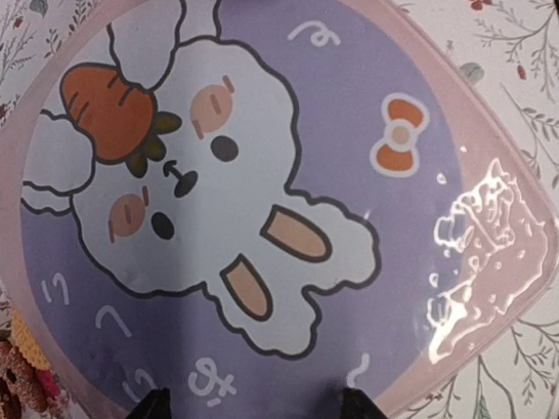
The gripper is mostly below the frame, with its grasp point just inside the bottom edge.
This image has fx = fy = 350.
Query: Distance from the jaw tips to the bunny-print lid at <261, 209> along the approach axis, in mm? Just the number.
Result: 31
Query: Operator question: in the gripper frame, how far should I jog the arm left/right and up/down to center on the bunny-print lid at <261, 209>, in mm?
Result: right: 1 / up: 49
